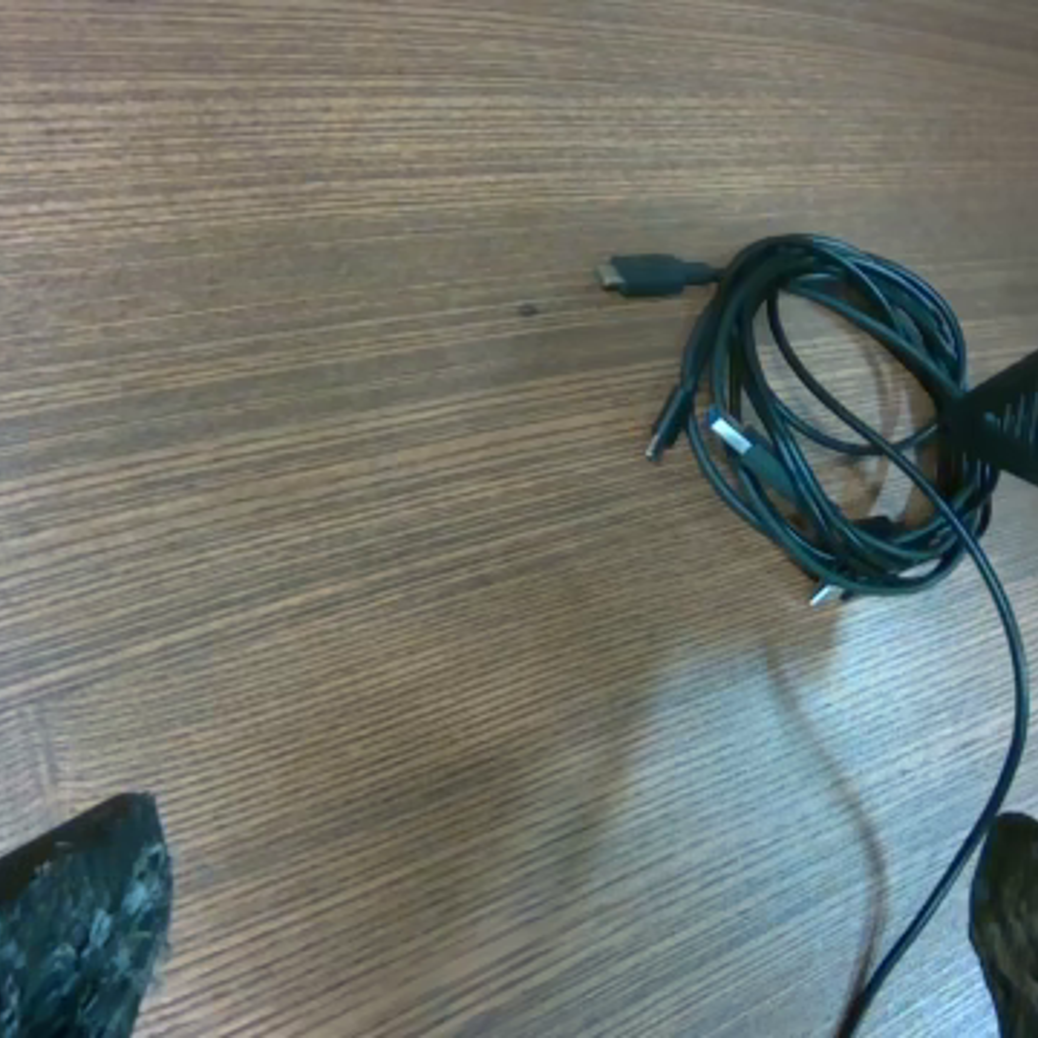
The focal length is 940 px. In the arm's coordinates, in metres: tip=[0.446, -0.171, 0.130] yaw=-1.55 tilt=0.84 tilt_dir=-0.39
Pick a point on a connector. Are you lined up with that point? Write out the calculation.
Connector: at (650, 275)
Going straight down, the gripper lands at: (334, 820)
Error right in the image ≈ 0.082 m
Error up in the image ≈ 0.163 m
Image right, in the arm's axes = (cos(yaw), sin(yaw)) = (cos(-1.55), sin(-1.55)) = (0.021, -1.000)
Image up, in the arm's axes = (-sin(yaw), cos(yaw)) = (1.000, 0.021)
Move = error right × image right + error up × image up = 0.082 × (0.021, -1.000) + 0.163 × (1.000, 0.021) = (0.165, -0.079) m
Target = tip + move = (0.446, -0.171) + (0.165, -0.079) = (0.611, -0.250) m
Length of the move = √(0.165² + (-0.079)²) = 0.183 m
Lined up (within 0.02 m)? 0.183 ≥ 0.02, so no
